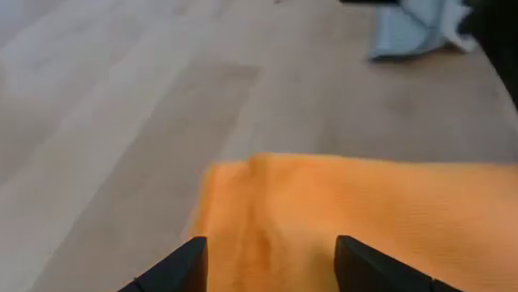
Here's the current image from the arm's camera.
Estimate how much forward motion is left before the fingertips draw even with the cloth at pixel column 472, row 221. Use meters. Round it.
0.02
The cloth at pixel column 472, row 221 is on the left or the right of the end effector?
right
